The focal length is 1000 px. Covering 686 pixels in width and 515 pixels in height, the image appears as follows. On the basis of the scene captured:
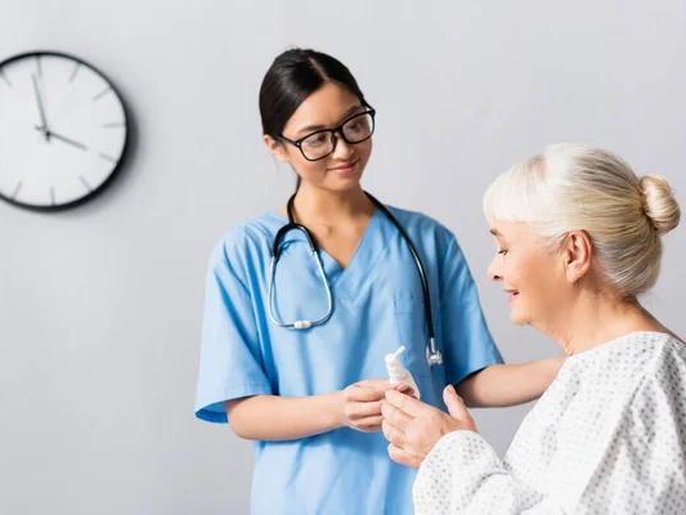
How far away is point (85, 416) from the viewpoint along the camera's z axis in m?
2.63

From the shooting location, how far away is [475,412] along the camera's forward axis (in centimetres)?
269

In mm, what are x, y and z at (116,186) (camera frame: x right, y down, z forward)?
(-598, -188, 2633)

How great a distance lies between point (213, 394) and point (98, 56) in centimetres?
129

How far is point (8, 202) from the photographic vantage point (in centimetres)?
260

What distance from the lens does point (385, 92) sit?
2.64m

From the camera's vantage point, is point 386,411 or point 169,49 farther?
point 169,49

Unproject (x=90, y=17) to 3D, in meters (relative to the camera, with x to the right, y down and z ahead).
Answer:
(-0.66, -0.63, 2.61)

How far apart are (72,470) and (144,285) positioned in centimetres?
52

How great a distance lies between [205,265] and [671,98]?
51.4 inches

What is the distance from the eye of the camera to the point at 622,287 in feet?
4.15

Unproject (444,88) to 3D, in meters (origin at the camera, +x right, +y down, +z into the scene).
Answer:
(0.27, -0.45, 2.63)

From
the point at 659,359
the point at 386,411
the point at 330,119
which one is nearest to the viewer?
the point at 659,359

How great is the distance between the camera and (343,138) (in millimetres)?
1654

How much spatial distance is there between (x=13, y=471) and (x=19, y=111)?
0.94 meters

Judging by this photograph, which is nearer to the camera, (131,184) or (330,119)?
(330,119)

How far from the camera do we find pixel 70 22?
2.61 meters

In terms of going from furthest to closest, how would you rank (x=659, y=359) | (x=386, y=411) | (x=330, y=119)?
(x=330, y=119), (x=386, y=411), (x=659, y=359)

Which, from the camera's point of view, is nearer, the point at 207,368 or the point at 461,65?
the point at 207,368

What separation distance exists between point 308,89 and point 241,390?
1.68 feet

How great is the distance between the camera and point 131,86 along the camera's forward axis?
8.64ft

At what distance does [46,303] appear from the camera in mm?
2615

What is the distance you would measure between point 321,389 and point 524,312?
0.46 metres
